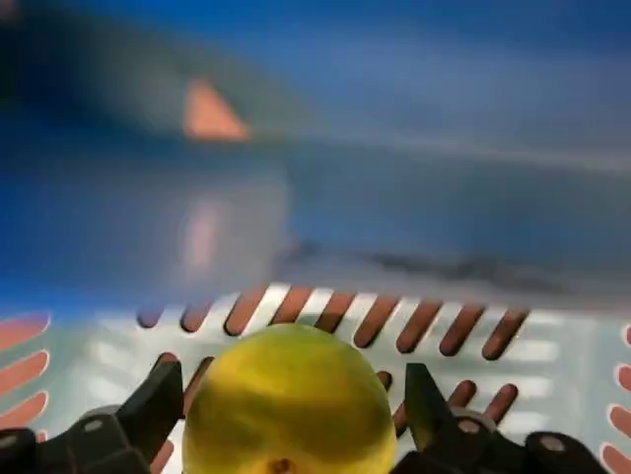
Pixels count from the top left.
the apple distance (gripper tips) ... 0.031 m
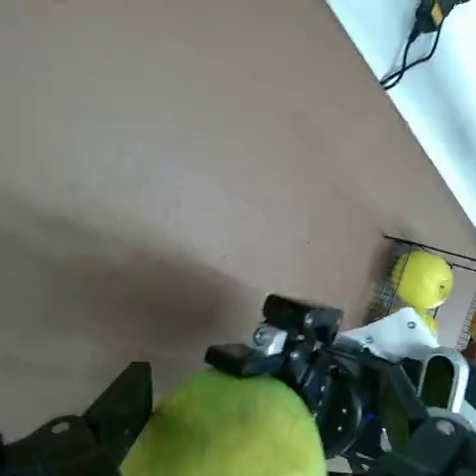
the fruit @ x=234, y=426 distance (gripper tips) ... 0.028 m
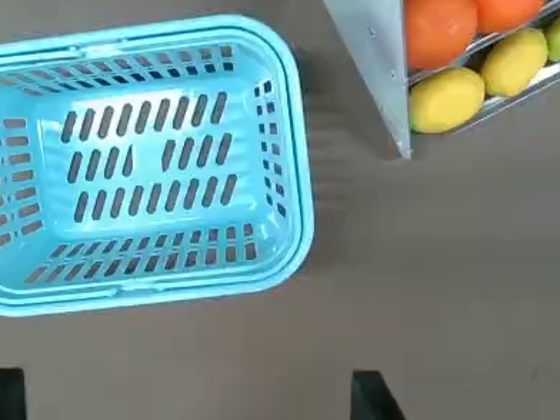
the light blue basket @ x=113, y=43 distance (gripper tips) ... 0.360 m
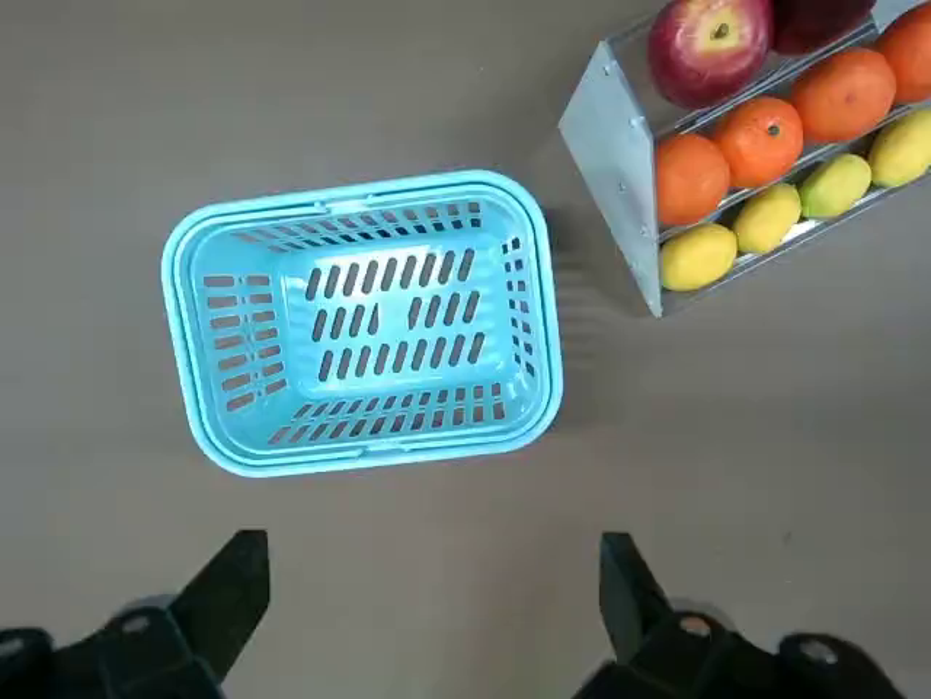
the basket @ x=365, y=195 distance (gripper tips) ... 0.357 m
